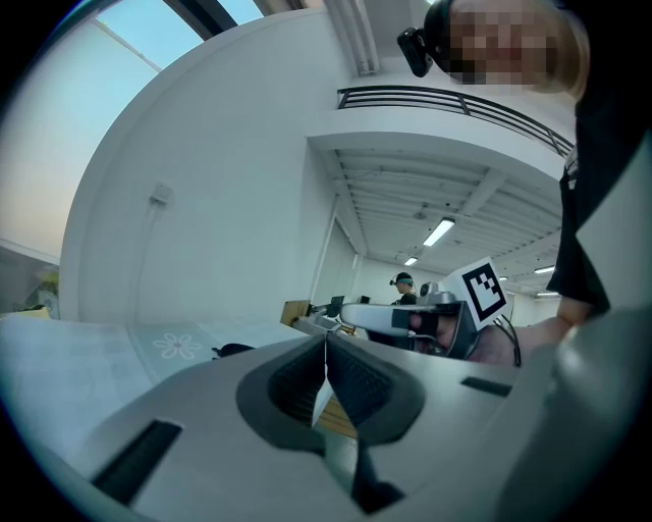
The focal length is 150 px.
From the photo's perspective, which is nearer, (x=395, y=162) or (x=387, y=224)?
(x=395, y=162)

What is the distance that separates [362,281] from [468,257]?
2996mm

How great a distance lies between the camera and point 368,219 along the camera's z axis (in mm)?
3043

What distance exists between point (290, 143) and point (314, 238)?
1.084m

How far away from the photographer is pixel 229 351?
0.405 meters

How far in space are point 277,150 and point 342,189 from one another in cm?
131.3

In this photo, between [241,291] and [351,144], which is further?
[351,144]

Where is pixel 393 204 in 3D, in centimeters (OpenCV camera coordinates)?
(110.8, -90.5, 230.8)

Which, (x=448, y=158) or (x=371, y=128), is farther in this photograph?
(x=448, y=158)

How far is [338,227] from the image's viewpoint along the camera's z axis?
3004mm

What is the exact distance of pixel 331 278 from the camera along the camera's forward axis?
3.225 metres

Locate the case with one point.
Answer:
[233,351]

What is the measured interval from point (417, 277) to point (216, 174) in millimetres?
5138

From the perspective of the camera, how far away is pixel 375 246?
4.222m

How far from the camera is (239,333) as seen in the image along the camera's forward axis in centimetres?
58.2

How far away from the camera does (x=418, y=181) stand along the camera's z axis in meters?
1.677

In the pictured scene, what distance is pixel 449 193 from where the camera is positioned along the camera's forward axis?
1.600 meters

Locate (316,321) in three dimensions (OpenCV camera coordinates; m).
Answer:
(-0.127, 0.840, 2.000)
